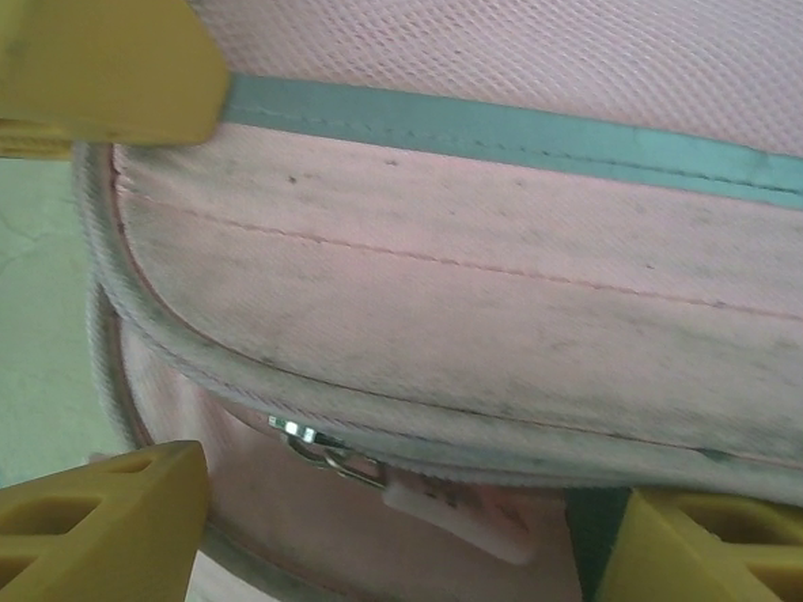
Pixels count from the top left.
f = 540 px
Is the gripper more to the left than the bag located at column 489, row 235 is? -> Yes
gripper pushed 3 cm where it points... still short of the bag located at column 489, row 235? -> No
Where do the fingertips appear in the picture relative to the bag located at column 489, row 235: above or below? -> Below
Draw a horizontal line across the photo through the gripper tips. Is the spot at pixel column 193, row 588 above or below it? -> Below
